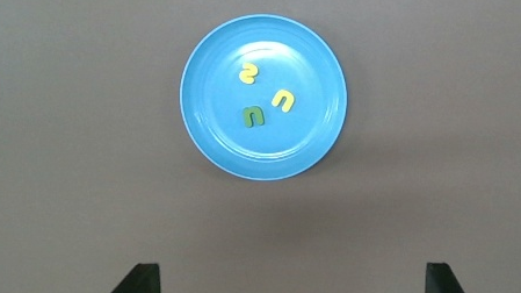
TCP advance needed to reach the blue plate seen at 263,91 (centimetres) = 39.0
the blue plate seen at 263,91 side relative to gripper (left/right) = left
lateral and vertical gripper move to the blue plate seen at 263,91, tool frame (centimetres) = left 6.2, then up 4.2
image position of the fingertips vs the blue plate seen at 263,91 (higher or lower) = lower
